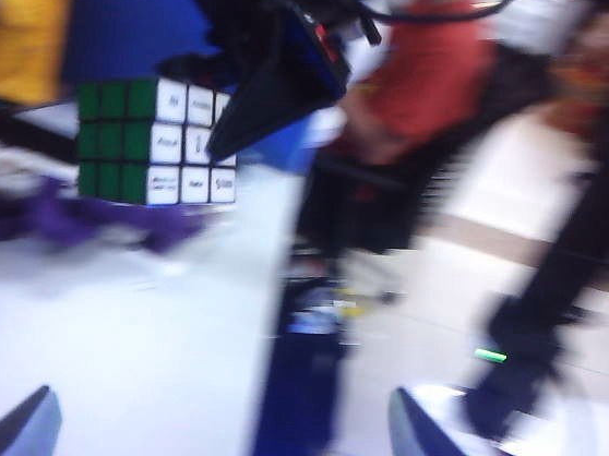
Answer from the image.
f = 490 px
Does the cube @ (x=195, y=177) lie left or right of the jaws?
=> left
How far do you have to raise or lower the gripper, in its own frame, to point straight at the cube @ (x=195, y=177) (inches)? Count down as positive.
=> 1.0
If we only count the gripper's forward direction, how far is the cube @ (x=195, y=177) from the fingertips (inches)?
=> 5.6
